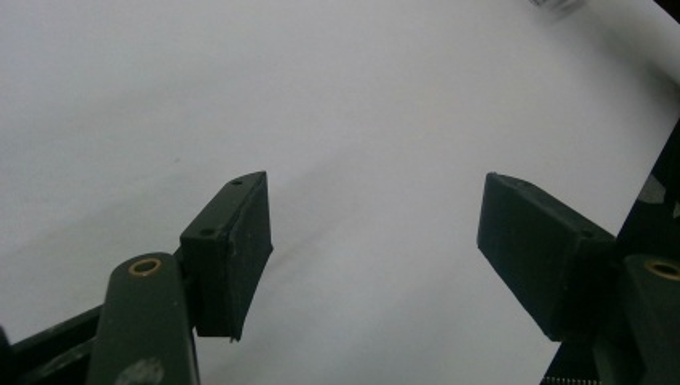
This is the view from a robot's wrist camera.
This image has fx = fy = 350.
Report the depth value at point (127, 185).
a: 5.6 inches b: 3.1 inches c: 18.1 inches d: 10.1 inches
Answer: a
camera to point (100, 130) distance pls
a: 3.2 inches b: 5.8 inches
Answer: b
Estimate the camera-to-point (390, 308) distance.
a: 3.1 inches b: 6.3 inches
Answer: b
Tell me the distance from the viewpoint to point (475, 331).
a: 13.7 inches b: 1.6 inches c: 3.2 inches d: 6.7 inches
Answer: d
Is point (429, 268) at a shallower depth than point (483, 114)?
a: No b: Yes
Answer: b
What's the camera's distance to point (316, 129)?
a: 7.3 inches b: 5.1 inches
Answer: a
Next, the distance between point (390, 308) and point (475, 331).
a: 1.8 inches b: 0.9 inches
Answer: a
